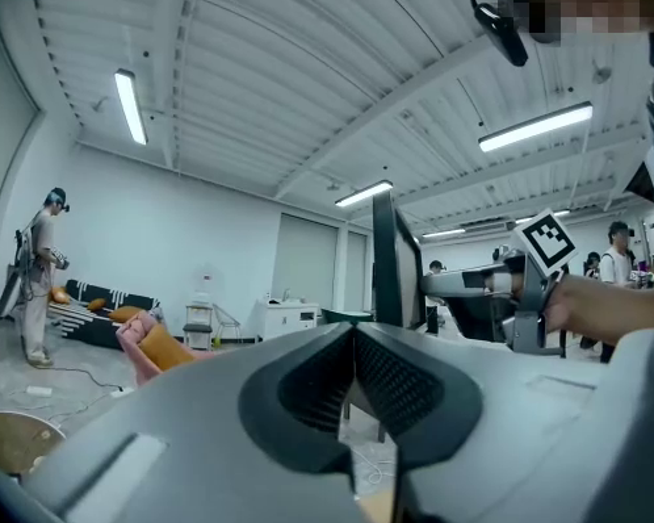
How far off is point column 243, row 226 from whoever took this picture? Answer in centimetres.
Depth: 370.4 cm.
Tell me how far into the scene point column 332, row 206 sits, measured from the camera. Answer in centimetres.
Roughly 450.5 cm from the viewpoint.
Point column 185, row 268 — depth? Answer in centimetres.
Close to 311.3 cm.
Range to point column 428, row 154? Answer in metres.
The depth is 2.182 m.
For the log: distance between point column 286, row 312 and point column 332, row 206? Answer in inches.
~99.0 in
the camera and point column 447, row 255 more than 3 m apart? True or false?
True
